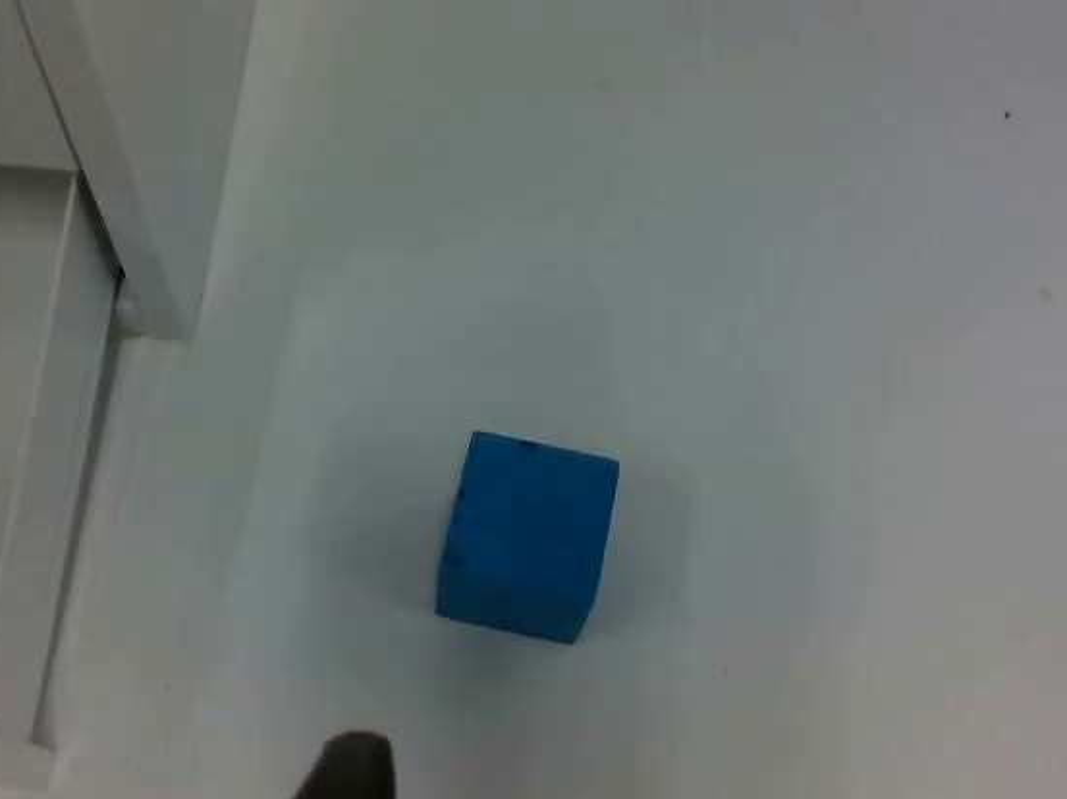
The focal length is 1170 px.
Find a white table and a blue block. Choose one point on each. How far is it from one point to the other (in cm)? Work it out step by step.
White table: pixel (799, 288), depth ≈ 47.9 cm
Blue block: pixel (527, 535), depth ≈ 37.1 cm
Gap in the image plane ≈ 15.2 cm
Depth gap = 47.9 - 37.1 = 10.8 cm
Distance = √(gap in the image plane² + depth gap²) = √(15.2² + 10.8²) = 18.6 cm
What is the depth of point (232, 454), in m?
0.436
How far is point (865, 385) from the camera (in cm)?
46.0
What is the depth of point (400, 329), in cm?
46.3
